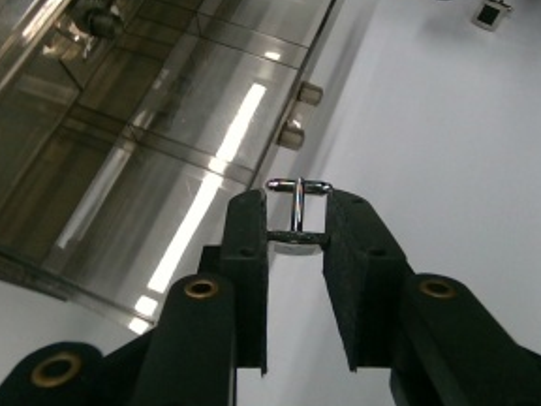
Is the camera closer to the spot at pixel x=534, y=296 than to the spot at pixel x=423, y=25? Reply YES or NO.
YES
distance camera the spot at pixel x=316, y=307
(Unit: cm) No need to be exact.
20 cm
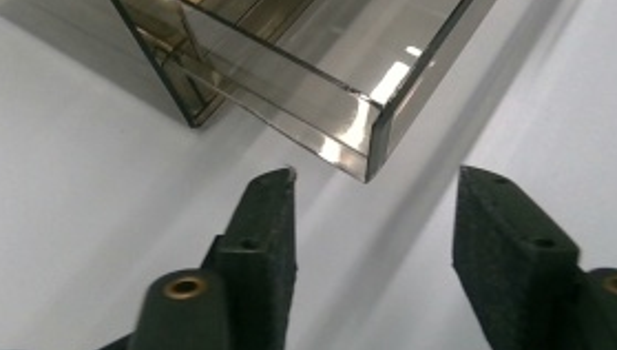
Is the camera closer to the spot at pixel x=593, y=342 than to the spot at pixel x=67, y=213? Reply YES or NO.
YES
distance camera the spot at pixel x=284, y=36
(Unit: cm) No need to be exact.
20 cm
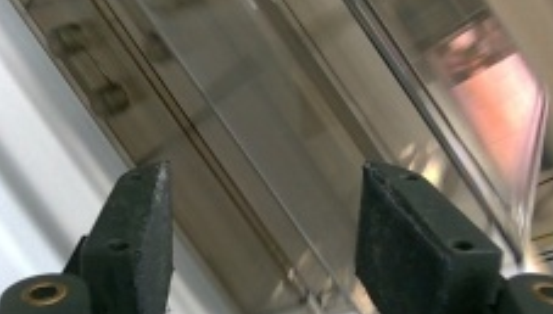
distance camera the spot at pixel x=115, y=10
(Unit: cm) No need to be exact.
17 cm
